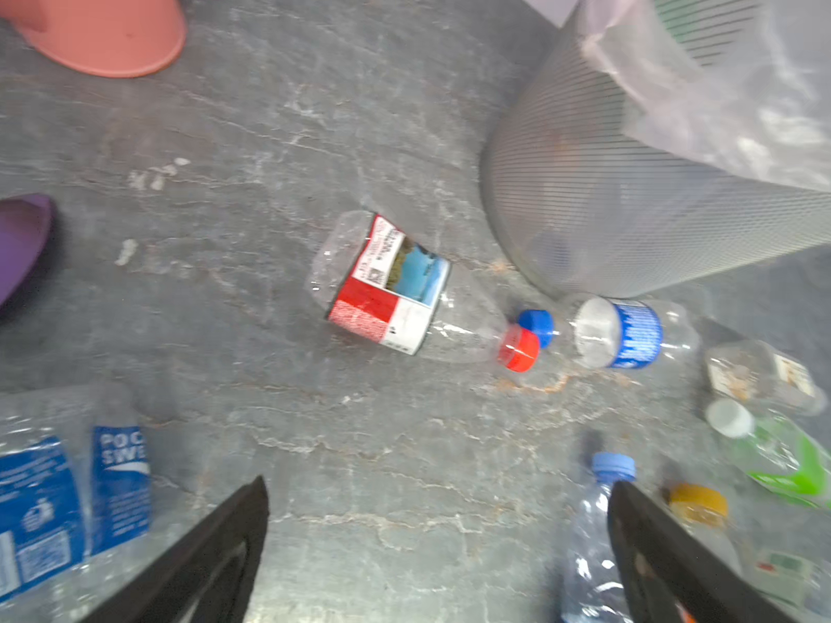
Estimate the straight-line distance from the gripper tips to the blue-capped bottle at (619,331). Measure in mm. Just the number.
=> 250
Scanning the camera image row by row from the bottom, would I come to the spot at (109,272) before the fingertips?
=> no
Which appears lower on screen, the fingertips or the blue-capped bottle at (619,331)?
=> the fingertips
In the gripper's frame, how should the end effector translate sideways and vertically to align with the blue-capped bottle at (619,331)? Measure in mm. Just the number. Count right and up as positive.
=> 159, -58
